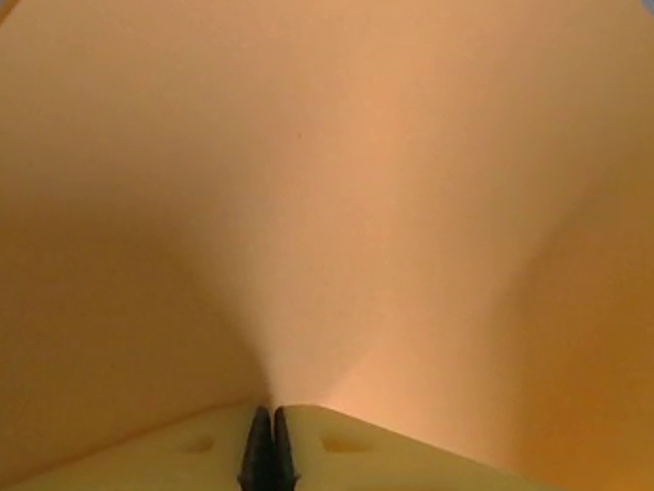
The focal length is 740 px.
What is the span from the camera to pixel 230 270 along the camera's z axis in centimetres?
8.5

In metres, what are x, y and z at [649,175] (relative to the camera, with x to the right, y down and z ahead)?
(0.057, -0.013, 0.136)

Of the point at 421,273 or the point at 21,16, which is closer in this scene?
the point at 21,16

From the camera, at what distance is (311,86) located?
0.277 ft

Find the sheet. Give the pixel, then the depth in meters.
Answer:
[344,129], 0.089 meters

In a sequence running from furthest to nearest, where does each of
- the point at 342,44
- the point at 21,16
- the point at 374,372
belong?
the point at 374,372 > the point at 342,44 > the point at 21,16

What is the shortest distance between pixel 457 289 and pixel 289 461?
4.6 centimetres

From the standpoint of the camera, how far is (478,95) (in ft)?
0.340

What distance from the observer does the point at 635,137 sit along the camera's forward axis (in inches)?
5.15

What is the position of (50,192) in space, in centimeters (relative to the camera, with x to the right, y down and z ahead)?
(-2.7, -0.5, 6.9)

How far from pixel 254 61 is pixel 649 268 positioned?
97 millimetres

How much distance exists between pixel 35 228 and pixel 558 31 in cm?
8.1

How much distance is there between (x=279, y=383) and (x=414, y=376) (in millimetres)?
25

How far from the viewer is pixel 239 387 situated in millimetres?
91

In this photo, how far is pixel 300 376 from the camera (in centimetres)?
9.7

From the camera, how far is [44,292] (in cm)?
7.1

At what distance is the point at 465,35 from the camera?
0.098 m

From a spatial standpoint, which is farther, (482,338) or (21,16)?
(482,338)
